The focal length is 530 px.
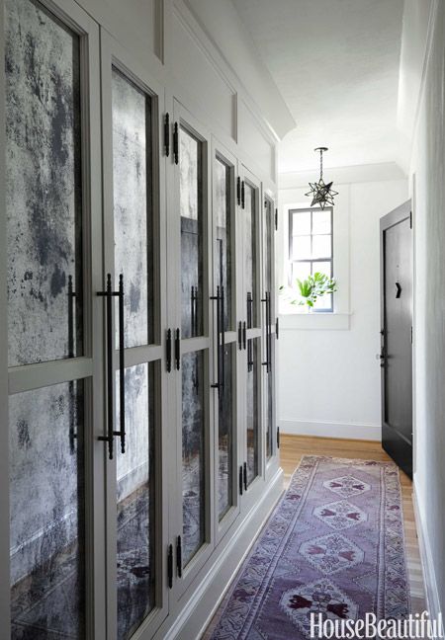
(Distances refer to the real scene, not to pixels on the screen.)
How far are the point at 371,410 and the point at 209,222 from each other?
3.61 meters

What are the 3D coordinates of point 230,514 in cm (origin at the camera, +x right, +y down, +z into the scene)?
(4, 96, 262)

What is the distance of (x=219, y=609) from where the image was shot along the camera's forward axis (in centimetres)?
228

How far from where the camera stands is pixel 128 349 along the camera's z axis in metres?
1.60

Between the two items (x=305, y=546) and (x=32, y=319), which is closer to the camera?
(x=32, y=319)

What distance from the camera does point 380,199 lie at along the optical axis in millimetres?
5211

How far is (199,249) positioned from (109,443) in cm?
105

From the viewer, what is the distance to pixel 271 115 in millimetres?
3418

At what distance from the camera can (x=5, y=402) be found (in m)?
1.06

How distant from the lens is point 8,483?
3.50 ft

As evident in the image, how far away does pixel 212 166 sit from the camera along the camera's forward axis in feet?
7.66

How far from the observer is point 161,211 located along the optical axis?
5.91ft

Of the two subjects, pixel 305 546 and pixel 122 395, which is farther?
pixel 305 546

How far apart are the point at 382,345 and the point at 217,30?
3174mm

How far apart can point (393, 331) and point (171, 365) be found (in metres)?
2.98

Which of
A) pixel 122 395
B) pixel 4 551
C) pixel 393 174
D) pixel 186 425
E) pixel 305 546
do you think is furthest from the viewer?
pixel 393 174

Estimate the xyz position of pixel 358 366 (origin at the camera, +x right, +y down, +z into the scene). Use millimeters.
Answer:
(1369, 473, 5309)

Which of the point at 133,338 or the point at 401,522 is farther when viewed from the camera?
the point at 401,522

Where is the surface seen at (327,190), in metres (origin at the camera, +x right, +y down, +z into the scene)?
(0.93, -1.15, 4.64)

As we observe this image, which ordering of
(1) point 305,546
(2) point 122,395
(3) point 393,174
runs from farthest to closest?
(3) point 393,174
(1) point 305,546
(2) point 122,395

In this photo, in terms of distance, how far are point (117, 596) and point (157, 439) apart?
1.59ft

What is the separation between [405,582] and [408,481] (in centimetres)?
160

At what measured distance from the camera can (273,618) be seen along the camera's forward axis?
223 cm
